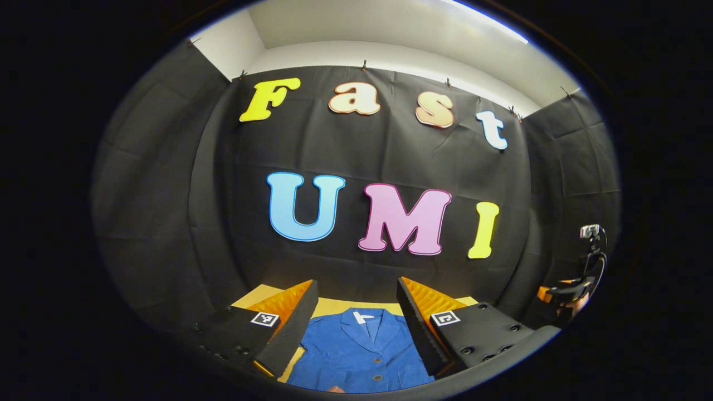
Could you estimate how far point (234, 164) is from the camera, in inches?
28 in
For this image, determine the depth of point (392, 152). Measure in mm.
700 mm
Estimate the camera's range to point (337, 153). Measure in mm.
707 mm
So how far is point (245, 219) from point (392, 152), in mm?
749 mm
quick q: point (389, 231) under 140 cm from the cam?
yep
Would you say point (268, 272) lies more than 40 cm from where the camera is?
yep
